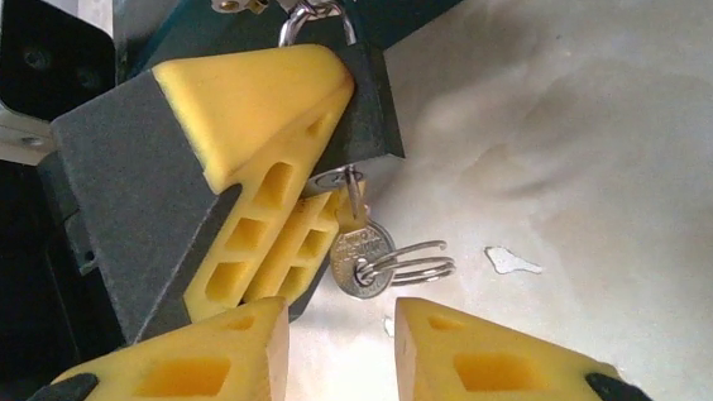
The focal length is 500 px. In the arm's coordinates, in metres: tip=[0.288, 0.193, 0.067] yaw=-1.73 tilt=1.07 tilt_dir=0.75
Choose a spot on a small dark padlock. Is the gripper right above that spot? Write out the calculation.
Small dark padlock: at (373, 108)
Going straight down, the gripper lands at: (526, 287)
Error right in the picture ≈ -0.006 m
Error up in the picture ≈ 0.043 m
Picture right, in the arm's axes = (cos(yaw), sin(yaw)) = (cos(-1.73), sin(-1.73)) = (-0.159, -0.987)
Picture up, in the arm's axes = (-sin(yaw), cos(yaw)) = (0.987, -0.159)
Move = error right × picture right + error up × picture up = -0.006 × (-0.159, -0.987) + 0.043 × (0.987, -0.159) = (0.043, -0.001) m
Target = tip + move = (0.288, 0.193) + (0.043, -0.001) = (0.331, 0.192) m
Distance to move = √(0.043² + (-0.001)²) = 0.043 m
Lined up (within 0.02 m)? 0.043 ≥ 0.02, so no
